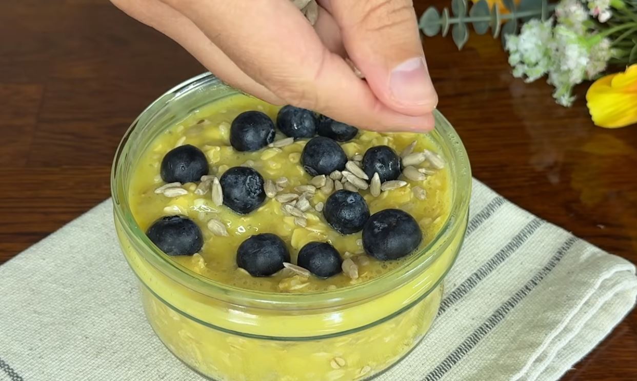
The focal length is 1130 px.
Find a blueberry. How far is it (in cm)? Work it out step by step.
Location: (391, 234)
Endpoints: (362, 240), (420, 228)
Size in pixels = √((420 - 362)² + (240 - 228)²) = 59 px
Actual size ≈ 1.7 cm
Depth = focal length × actual size / size in pixels = 1130 × 1.7 / 59 = 32.6 cm
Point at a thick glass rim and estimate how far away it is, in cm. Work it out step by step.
Location: (274, 297)
Endpoints: (113, 205), (452, 236)
Size in pixels = √((452 - 113)² + (236 - 205)²) = 340 px
Actual size ≈ 10.2 cm
Depth = focal length × actual size / size in pixels = 1130 × 10.2 / 340 = 33.9 cm
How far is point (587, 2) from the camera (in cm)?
43.8
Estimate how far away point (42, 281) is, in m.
0.385
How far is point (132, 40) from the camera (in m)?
0.495
